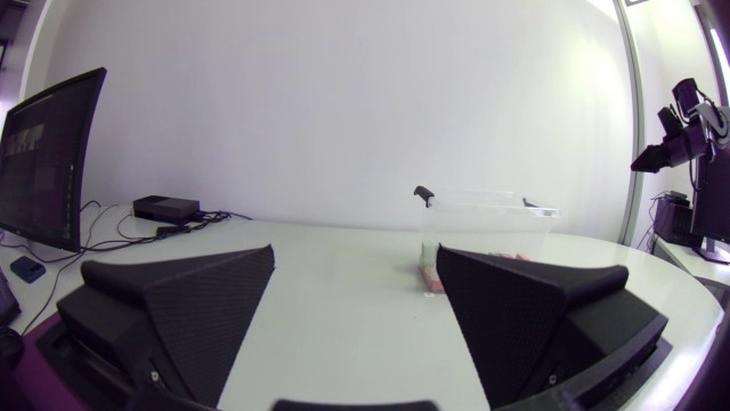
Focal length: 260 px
Pick the nearer of pixel (527, 239) and pixel (355, 22).

pixel (527, 239)

Would pixel (476, 64) be farther from the viewpoint than pixel (491, 332)?

Yes

Compute the depth of pixel (410, 135) in camera coordinates. (Unit: cm)

77.3

What's the straight distance from pixel (527, 239) over to pixel (355, 22)? (Unit: cm)

76.7

